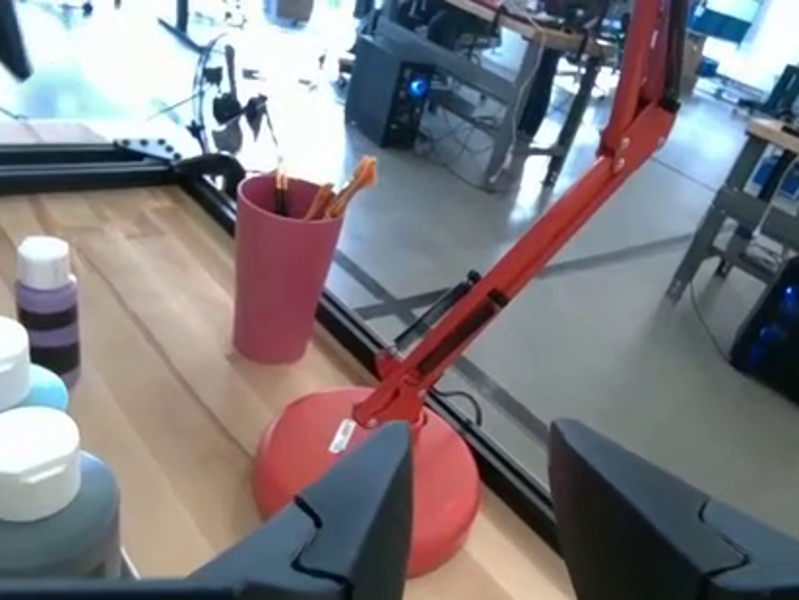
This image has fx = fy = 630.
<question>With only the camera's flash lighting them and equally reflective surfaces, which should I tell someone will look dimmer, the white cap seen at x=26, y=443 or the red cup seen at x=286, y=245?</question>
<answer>the red cup</answer>
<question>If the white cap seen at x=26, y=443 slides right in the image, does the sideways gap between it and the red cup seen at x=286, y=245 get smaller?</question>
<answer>yes</answer>
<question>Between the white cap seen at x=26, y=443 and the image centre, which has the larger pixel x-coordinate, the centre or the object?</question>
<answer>the centre</answer>
